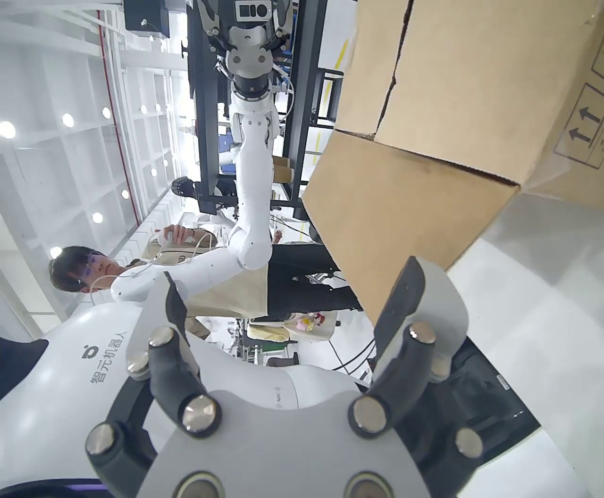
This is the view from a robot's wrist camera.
### Which object, pixel column 67, row 195 or pixel column 346, row 397, has more distance to the camera?
pixel column 67, row 195

### What is the distance between the camera and pixel column 297, row 35?
83 cm

### How far would I have to move to get from pixel column 432, row 316 to pixel column 138, row 413 in a straight line?
10 cm

### What distance is pixel column 259, row 221 from the camera at?
55 cm

### Compared with pixel column 205, row 113, is pixel column 432, row 316 closer to the camera?
yes

### Find the depth of pixel column 138, row 413.
7 cm

### Roughly how far is pixel column 346, row 397 from pixel column 205, row 113 in the actual scene?
84 cm

